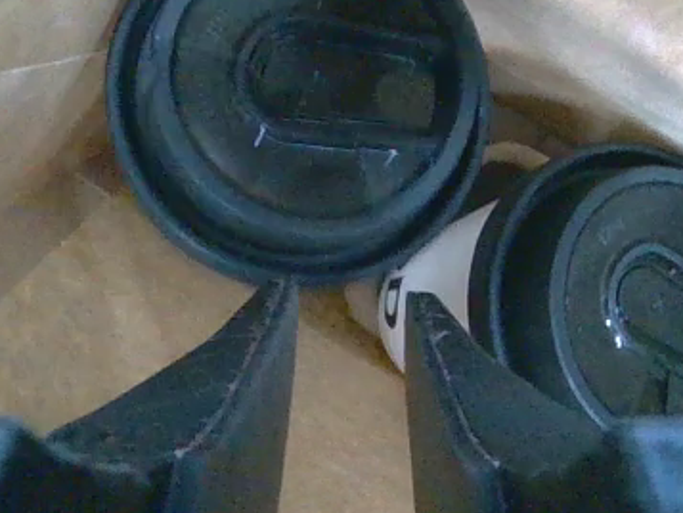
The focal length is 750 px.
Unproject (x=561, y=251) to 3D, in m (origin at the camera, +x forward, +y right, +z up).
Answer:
(0.167, 0.049, 0.001)

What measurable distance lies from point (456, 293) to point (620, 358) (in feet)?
0.13

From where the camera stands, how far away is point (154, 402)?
0.08 m

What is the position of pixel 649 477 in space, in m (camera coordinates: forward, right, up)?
(0.033, 0.013, -0.010)

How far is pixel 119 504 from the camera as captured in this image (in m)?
0.05

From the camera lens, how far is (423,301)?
0.12 metres

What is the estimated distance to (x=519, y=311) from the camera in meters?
0.17

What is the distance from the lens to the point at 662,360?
174 millimetres

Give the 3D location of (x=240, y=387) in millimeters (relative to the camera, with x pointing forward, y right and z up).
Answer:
(84, -11, -14)

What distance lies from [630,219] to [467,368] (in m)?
0.10

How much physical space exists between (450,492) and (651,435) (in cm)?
4.2

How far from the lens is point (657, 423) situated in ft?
0.11

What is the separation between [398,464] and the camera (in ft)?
0.68

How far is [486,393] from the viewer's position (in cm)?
8.0

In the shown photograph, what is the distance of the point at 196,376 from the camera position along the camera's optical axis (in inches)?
3.43
